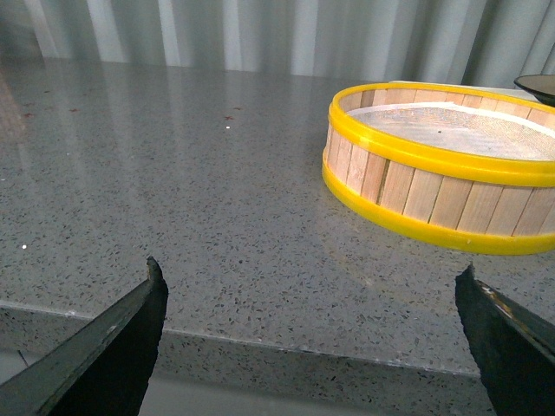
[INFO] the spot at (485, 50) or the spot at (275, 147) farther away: the spot at (485, 50)
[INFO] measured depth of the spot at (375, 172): 244 mm
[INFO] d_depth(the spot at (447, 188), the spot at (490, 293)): 130 mm
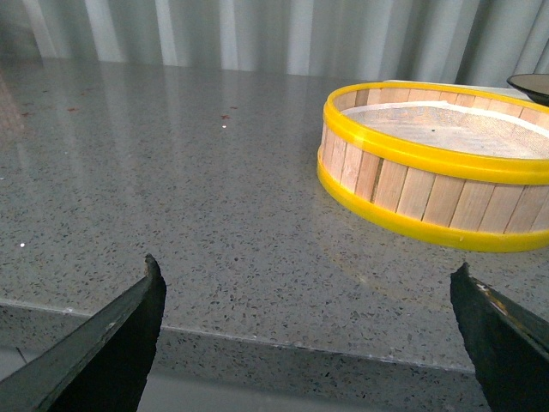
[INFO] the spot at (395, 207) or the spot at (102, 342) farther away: the spot at (395, 207)
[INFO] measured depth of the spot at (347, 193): 267 mm
